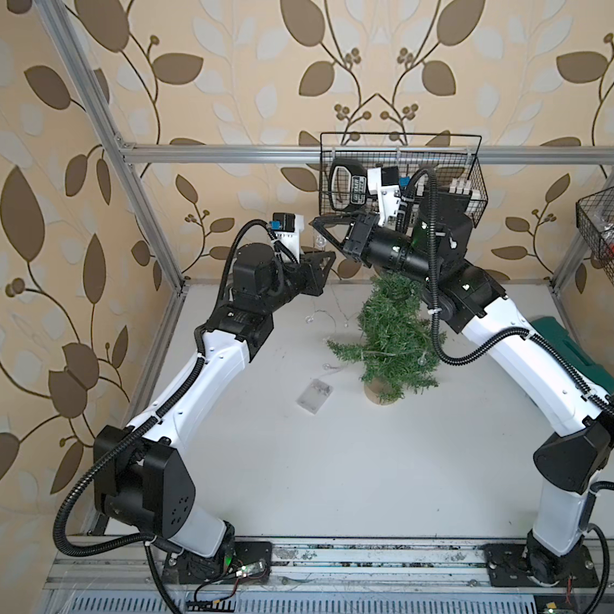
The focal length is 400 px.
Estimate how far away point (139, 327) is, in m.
0.993
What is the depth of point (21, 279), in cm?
68.5
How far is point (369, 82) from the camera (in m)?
0.838
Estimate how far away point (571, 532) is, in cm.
60.6
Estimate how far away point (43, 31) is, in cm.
74.0
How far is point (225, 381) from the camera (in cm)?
54.3
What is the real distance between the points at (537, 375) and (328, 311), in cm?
46.8
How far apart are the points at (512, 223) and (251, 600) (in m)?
1.077
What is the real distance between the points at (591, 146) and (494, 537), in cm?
89.5
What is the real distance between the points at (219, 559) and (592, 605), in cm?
64.9
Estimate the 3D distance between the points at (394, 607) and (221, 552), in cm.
32.8
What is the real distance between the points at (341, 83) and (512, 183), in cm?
48.9
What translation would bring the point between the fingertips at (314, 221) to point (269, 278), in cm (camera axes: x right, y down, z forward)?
-6.8, 9.0, -1.0
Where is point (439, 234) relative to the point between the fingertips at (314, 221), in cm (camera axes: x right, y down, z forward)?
16.3, 4.8, -12.7
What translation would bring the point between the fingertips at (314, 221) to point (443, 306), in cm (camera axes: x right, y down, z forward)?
17.6, 13.7, -10.0
